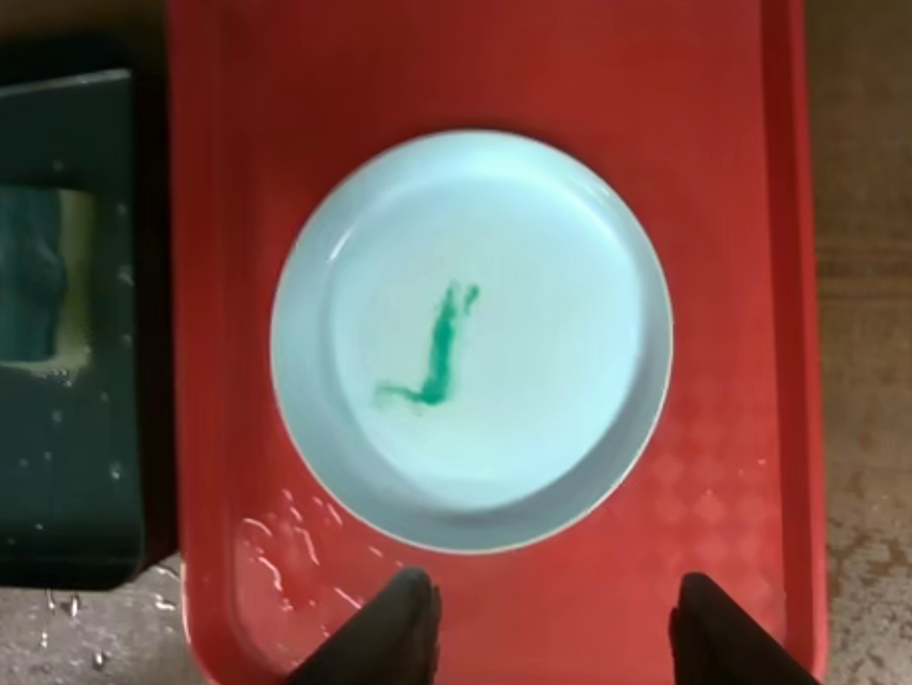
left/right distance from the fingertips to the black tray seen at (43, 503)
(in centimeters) 27.5 centimeters to the left
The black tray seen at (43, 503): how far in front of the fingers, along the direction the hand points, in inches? about 8.5 inches
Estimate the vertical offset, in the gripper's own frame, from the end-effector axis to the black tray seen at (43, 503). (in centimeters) 14.4 centimeters down
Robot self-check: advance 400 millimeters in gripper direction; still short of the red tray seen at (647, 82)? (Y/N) N
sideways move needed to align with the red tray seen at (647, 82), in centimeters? 4.3 centimeters to the right
